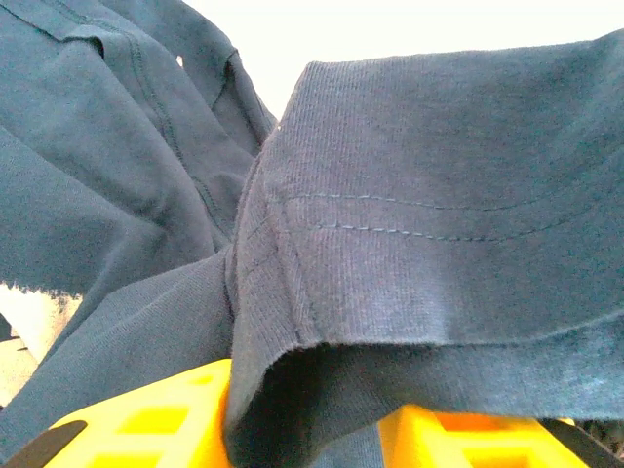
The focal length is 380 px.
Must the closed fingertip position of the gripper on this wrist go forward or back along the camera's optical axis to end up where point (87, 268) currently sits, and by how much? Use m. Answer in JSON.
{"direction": "forward", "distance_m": 0.079}

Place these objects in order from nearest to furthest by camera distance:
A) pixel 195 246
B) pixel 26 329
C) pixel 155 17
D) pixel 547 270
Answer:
1. pixel 547 270
2. pixel 26 329
3. pixel 195 246
4. pixel 155 17

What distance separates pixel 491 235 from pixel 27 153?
0.656 ft

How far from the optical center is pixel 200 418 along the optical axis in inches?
2.54

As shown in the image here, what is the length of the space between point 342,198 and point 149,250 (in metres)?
0.15

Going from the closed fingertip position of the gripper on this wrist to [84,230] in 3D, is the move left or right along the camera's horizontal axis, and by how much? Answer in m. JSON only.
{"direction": "left", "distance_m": 0.102}

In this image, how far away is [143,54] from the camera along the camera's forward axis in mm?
242

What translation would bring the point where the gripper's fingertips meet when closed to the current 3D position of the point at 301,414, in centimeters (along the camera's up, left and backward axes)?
(-0.2, 0.2, 1.3)

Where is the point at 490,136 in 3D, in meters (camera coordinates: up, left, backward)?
(0.018, -0.034, -0.070)

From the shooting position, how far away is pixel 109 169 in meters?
0.20

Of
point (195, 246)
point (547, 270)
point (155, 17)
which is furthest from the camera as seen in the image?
point (155, 17)

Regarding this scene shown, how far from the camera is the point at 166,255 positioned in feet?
0.66

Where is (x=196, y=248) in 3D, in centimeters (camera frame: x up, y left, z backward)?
(-0.7, 6.1, -21.1)

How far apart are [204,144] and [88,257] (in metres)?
0.11

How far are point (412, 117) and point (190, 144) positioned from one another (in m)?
0.21

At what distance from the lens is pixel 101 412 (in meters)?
0.07

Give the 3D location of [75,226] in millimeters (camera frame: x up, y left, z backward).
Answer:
(4, 104, -172)

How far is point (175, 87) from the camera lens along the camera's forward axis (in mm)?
254

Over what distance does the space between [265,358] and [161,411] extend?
2.5 cm

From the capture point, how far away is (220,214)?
0.24 m

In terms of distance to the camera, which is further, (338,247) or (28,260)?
(28,260)

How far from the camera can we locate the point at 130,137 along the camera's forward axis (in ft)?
0.69

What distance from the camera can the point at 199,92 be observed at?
0.27 meters

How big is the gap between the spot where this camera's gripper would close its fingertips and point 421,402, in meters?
0.03

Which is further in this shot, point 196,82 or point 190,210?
point 196,82

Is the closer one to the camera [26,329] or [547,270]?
[547,270]

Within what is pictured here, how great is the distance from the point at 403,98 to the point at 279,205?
3.1 centimetres
